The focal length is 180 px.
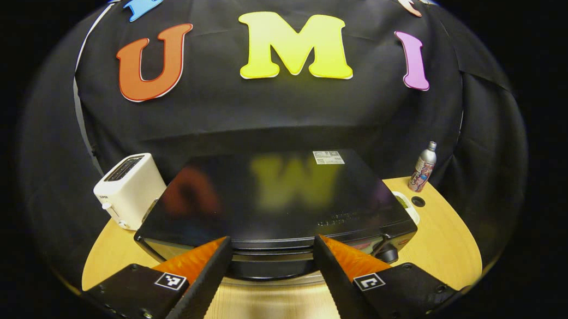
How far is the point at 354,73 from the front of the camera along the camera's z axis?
1.394 ft

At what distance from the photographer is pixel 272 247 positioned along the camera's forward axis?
4.87 inches

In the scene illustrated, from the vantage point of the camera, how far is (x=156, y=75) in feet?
1.149

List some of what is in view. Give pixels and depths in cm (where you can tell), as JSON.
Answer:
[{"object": "white food tray", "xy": [410, 208], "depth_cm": 32.9}, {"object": "silver bottle", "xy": [423, 167], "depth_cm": 37.2}, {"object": "black electric oven", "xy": [278, 196], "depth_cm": 18.2}, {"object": "wooden table", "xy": [442, 240]}, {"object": "white toaster", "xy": [128, 190], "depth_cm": 25.4}]

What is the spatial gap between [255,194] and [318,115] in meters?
0.371

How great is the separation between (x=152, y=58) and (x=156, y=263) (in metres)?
0.609

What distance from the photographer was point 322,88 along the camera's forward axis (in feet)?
1.442

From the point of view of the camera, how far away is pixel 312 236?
0.132 m

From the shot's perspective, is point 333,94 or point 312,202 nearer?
point 312,202

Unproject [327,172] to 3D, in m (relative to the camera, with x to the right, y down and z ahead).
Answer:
(0.057, 0.018, 0.225)

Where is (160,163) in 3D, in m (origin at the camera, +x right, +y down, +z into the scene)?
(-0.412, 0.011, 0.477)

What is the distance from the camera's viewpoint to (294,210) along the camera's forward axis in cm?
16.2

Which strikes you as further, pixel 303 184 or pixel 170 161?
pixel 170 161

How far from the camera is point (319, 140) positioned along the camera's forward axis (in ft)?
1.689

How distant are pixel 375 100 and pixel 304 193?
1.536 ft

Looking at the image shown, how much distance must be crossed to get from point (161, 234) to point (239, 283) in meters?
0.185

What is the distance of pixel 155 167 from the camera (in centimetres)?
38.9

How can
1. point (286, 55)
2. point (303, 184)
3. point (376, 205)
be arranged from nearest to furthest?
point (376, 205)
point (303, 184)
point (286, 55)
